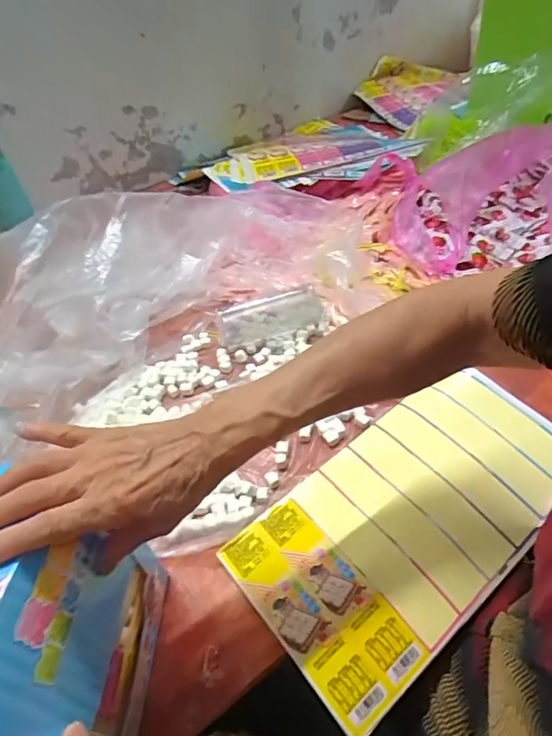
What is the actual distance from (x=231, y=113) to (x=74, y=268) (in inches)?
28.31

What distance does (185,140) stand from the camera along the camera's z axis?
3.454ft

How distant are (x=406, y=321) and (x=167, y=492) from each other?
19.0cm

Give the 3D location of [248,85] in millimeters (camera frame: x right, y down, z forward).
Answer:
(-64, -653, 1077)

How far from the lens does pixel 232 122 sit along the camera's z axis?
114.4 cm

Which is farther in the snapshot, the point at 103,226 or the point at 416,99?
the point at 416,99

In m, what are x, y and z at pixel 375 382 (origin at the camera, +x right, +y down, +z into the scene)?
(0.068, 0.010, 0.317)

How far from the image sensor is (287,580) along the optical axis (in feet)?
1.29

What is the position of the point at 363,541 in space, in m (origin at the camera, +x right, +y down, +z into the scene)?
(0.077, 0.152, 0.408)

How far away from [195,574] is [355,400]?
220 mm

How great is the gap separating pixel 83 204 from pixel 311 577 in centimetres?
50.8

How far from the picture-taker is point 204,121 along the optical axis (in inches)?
47.98

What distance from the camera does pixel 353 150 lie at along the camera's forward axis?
89.1 centimetres

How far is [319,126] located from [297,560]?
3.614ft

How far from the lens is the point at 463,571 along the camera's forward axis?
40.3cm

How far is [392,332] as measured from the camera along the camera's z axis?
31.5 cm

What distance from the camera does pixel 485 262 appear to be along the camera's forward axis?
67.0 cm

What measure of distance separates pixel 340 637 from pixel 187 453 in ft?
0.67

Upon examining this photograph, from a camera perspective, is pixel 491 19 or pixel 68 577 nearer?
pixel 68 577

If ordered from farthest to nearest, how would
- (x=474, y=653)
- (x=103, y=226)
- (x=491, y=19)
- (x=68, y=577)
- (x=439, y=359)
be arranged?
(x=491, y=19) > (x=103, y=226) > (x=474, y=653) > (x=439, y=359) > (x=68, y=577)

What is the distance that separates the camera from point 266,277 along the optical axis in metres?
0.67

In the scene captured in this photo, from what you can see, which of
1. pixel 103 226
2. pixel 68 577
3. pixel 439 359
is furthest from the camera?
pixel 103 226

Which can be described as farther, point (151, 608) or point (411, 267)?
point (411, 267)
